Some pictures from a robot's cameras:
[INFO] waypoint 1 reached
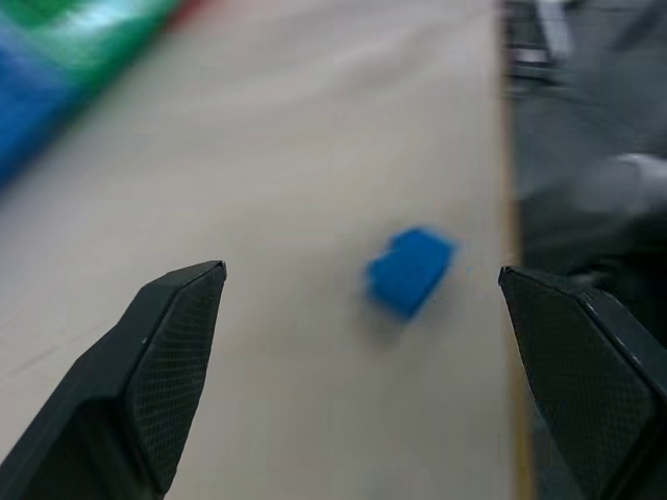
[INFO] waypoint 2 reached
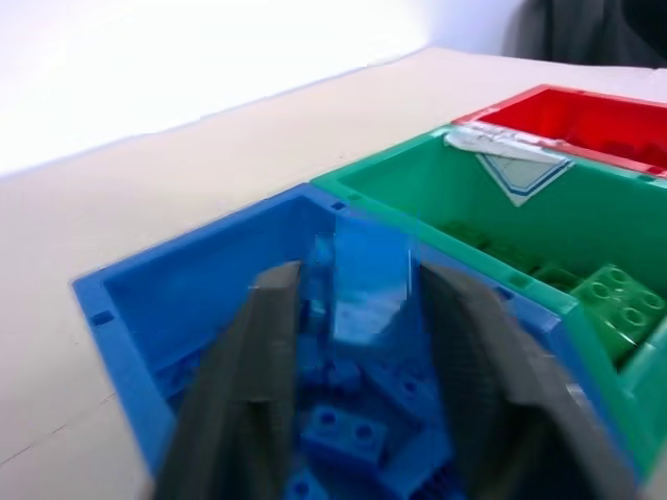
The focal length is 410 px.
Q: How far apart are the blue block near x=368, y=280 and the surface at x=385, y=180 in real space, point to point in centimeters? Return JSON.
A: {"value_cm": 15.1}
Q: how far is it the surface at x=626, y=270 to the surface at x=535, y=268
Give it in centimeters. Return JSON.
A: {"value_cm": 4.7}
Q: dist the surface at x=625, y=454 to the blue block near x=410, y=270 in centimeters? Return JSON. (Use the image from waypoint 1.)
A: {"value_cm": 9.8}
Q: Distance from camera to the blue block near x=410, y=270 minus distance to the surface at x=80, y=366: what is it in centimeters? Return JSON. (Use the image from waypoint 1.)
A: {"value_cm": 9.4}
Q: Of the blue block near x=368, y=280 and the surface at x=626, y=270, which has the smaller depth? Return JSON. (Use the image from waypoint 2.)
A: {"value": "blue block near x=368, y=280"}
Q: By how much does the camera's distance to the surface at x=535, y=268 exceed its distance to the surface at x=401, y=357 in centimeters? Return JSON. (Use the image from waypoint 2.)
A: {"value_cm": 16.0}
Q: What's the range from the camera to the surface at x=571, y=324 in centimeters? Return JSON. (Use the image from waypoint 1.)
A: {"value_cm": 7.4}
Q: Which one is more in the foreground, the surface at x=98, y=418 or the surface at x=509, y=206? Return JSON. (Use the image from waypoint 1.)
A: {"value": "surface at x=98, y=418"}
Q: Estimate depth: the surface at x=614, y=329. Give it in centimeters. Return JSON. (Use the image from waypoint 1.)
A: {"value_cm": 6.6}
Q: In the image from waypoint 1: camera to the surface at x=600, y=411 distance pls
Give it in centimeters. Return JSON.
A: {"value_cm": 6.6}
